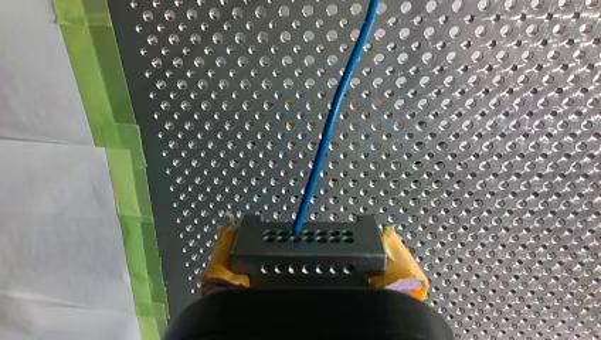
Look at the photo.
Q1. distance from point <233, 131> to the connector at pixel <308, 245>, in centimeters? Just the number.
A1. 30.3

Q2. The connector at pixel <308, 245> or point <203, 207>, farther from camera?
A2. point <203, 207>

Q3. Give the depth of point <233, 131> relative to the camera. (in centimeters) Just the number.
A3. 41.3

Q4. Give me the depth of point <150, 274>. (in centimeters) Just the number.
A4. 51.1

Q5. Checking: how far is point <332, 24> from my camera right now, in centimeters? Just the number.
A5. 35.8

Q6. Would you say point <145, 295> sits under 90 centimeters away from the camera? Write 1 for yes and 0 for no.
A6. 1

